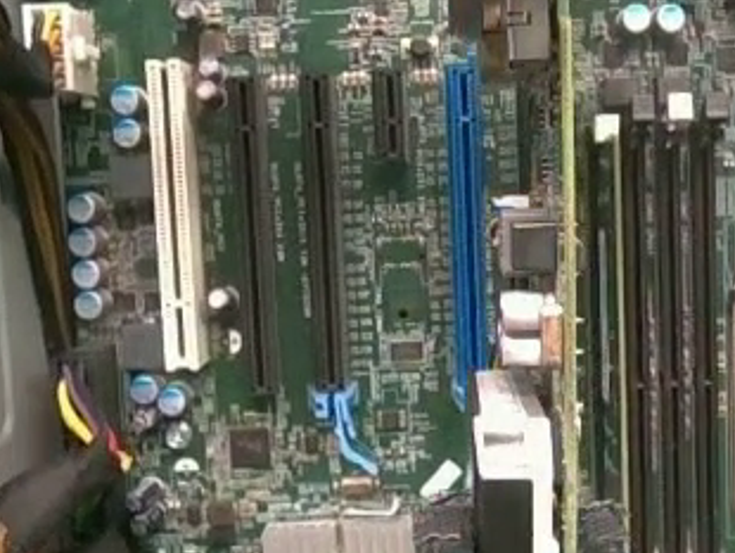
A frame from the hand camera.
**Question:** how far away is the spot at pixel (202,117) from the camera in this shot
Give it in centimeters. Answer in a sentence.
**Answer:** I'd estimate 27.3cm.

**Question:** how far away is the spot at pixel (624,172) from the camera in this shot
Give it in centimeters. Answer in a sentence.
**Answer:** I'd estimate 26.2cm.

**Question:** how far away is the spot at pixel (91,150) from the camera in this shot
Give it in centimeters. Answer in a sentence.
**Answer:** I'd estimate 27.6cm.

